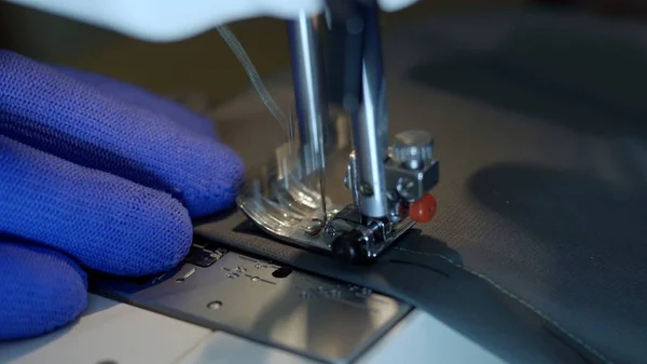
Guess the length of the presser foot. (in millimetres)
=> Approx. 39 mm
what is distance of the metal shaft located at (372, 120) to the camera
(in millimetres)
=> Approx. 246 mm
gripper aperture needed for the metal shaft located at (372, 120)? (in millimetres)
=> Approx. 6 mm
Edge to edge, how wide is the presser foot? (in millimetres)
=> Approx. 21 mm
